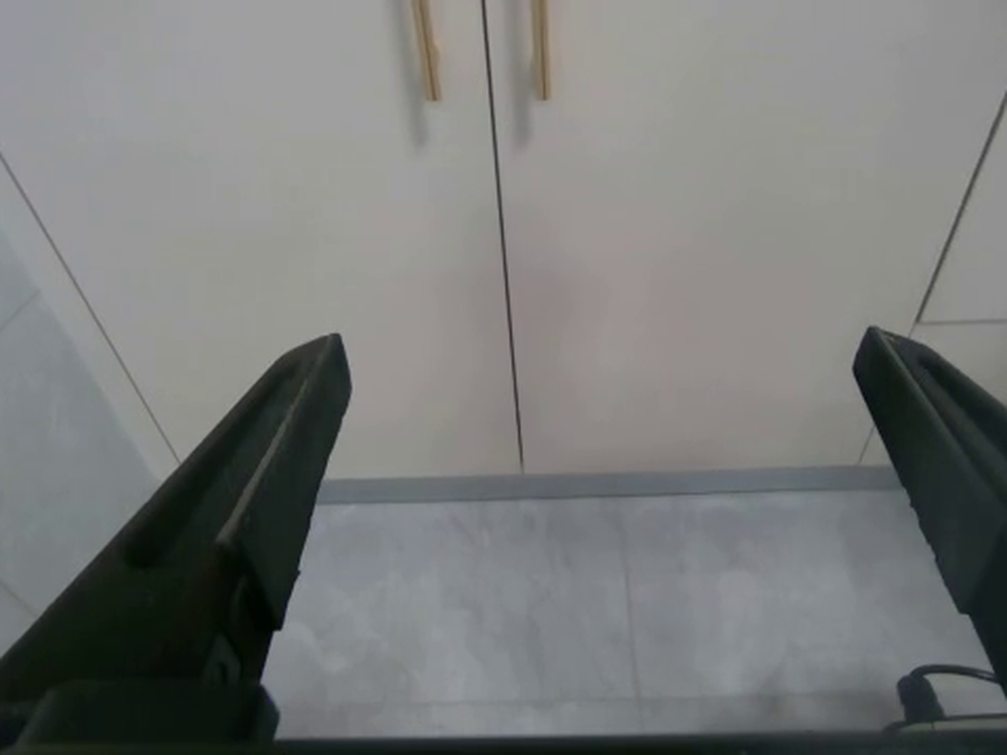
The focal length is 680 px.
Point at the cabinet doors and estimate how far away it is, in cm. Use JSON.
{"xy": [729, 231], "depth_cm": 62.2}
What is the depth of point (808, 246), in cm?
63.6
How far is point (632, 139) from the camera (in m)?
0.56
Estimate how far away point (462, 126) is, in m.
0.54
